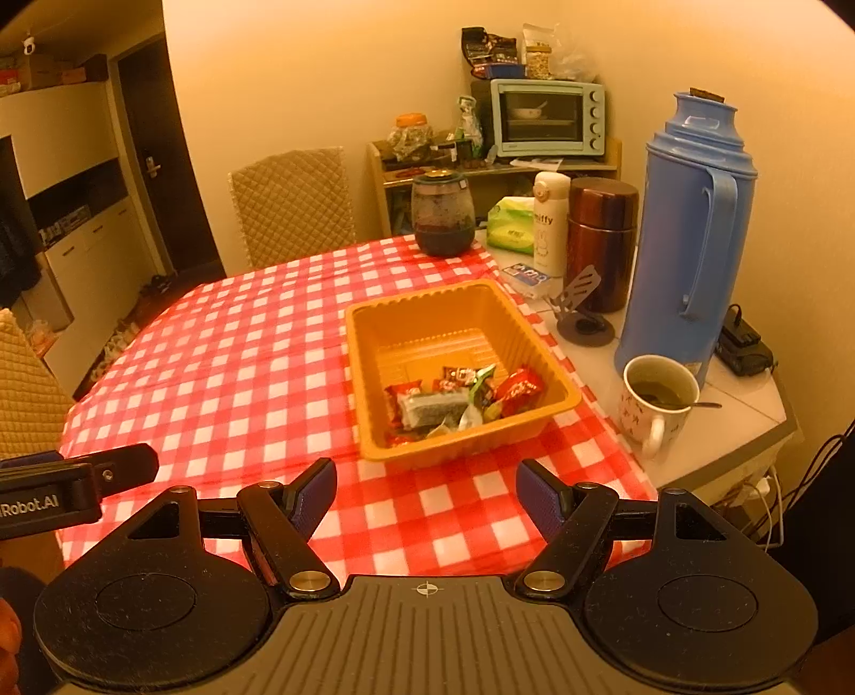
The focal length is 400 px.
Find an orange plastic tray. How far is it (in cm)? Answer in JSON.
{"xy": [402, 339], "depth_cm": 57.0}
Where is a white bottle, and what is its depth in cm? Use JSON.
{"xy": [550, 186], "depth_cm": 58.8}
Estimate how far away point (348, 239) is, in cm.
141.5
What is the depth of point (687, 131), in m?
0.271
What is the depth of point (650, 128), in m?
0.993
